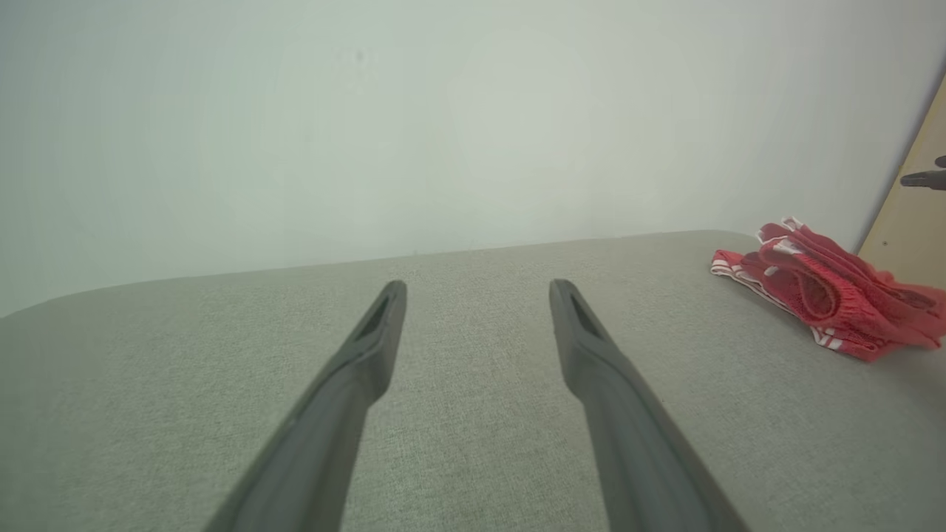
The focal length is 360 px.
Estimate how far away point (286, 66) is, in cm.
48.7
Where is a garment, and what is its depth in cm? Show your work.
Position in the image: (828, 296)
Endpoints: (812, 332), (850, 253)
Apparent size = √((850 − 812)² + (332 − 253)²) = 88 px
True size ≈ 8.1 cm
Depth = focal length × true size / apparent size = 360 × 8.1 / 88 = 33.1 cm
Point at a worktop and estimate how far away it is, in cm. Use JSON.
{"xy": [148, 354], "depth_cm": 27.6}
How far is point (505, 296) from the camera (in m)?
0.369
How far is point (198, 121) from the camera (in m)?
0.483
